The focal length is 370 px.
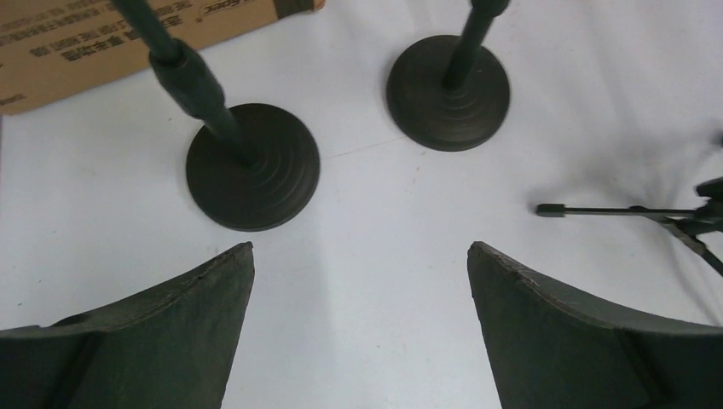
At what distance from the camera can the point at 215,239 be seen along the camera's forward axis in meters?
0.294

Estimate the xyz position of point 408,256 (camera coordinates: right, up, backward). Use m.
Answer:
(0.036, -0.041, -0.294)

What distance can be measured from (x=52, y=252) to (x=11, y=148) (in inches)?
4.04

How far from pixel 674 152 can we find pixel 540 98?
0.125 m

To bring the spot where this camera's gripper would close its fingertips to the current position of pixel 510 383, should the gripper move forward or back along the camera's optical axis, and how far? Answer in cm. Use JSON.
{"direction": "back", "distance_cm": 4.2}

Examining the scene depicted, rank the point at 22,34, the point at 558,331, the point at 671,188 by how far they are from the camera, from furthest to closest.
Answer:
the point at 671,188
the point at 22,34
the point at 558,331

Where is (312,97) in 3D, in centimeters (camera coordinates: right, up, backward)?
(-4.6, 9.6, -32.6)

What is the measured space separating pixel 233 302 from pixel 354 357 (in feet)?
0.571

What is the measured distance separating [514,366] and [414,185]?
21.3 centimetres

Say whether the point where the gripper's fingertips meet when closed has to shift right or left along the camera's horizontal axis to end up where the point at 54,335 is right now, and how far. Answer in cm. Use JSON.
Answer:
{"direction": "left", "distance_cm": 4.7}

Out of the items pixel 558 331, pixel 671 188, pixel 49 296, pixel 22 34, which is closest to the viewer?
pixel 558 331

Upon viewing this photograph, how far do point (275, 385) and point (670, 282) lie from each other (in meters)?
0.320

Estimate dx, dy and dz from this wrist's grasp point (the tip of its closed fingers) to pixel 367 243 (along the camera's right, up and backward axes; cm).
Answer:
(0.4, -1.2, -14.6)

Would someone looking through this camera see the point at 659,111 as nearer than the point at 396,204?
No

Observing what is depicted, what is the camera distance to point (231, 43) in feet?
1.108

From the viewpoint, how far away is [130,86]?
12.81 inches

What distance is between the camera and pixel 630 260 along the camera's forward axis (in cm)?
29.6

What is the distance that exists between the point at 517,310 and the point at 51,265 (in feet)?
1.127

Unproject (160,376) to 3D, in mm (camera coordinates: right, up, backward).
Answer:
(-46, -38, -81)

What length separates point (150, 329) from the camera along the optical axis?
77 millimetres

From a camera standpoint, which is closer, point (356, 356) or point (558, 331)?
point (558, 331)

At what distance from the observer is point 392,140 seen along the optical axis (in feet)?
1.043

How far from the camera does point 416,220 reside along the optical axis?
0.301 m

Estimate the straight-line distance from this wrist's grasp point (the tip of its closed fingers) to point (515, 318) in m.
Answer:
0.065

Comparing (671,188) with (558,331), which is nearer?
(558,331)

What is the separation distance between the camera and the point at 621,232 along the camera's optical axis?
301 mm

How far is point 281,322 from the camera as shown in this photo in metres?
0.279
